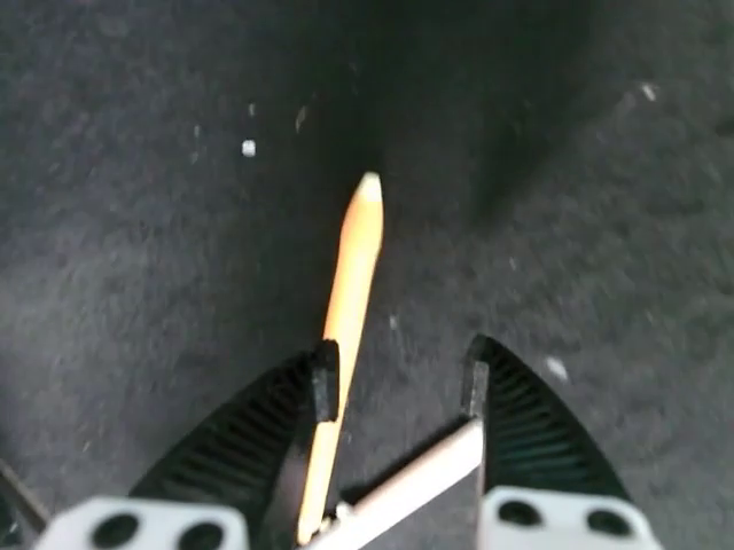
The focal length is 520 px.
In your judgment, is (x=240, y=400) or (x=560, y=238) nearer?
(x=240, y=400)

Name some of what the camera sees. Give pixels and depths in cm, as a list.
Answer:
- orange-yellow pencil (350, 276): 16.0 cm

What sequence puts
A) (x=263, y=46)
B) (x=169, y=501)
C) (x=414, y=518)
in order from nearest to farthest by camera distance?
(x=169, y=501), (x=263, y=46), (x=414, y=518)

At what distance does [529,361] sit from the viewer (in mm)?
176

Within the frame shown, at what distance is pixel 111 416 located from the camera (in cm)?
18.9

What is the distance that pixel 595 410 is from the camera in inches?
7.26

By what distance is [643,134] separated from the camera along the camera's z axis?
14.6 cm

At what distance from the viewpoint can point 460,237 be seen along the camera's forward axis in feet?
0.522

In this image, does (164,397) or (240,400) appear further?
(164,397)

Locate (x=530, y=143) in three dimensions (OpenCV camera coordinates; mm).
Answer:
(44, -38, 148)

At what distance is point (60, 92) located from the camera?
14.4cm

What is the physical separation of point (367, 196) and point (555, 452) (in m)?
0.088

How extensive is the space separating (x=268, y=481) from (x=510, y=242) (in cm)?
10.5

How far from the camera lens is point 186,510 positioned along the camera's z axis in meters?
0.075

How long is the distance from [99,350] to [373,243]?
103 mm

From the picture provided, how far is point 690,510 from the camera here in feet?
0.664

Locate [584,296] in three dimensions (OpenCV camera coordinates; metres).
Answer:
(0.066, 0.007, 0.166)

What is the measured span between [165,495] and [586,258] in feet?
0.436
